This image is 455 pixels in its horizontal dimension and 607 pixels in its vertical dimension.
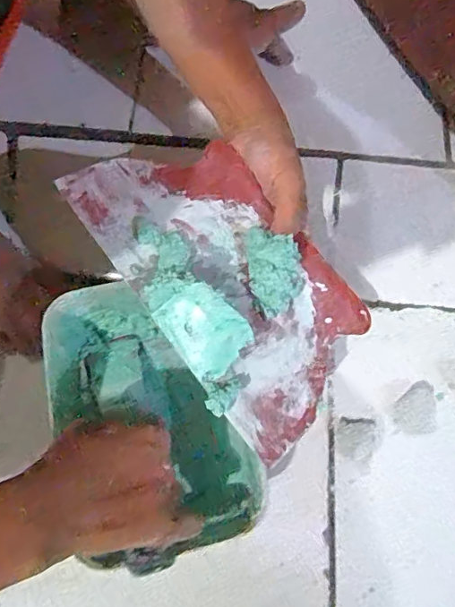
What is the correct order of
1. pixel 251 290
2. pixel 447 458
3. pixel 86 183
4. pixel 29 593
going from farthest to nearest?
pixel 447 458 → pixel 29 593 → pixel 251 290 → pixel 86 183

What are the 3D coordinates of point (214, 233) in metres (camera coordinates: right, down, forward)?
(-0.009, -0.049, 0.352)

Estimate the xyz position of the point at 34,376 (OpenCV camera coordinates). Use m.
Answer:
(-0.172, 0.065, 0.455)

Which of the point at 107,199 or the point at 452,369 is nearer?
the point at 107,199

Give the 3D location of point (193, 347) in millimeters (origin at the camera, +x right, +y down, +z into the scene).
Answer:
(-20, 26, 305)

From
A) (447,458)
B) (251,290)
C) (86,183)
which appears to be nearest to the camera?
(86,183)

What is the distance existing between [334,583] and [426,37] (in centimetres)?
47.9

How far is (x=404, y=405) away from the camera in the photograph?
0.457m

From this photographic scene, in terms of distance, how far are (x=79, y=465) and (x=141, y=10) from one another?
12.34 inches

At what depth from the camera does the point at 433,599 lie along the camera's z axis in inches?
16.17

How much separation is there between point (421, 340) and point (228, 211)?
235mm

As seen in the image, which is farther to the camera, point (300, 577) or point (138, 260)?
point (300, 577)

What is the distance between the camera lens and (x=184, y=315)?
1.001ft

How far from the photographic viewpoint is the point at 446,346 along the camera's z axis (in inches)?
18.77

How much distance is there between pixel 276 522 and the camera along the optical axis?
42.5cm

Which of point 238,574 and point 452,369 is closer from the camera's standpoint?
point 238,574

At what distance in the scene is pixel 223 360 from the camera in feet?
0.996

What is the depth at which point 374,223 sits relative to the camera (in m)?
0.481

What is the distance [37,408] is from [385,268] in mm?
341

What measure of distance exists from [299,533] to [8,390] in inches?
10.82

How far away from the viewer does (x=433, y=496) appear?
436 mm

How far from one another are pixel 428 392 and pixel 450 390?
0.020 metres

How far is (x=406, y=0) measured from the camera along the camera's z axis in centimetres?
46.2
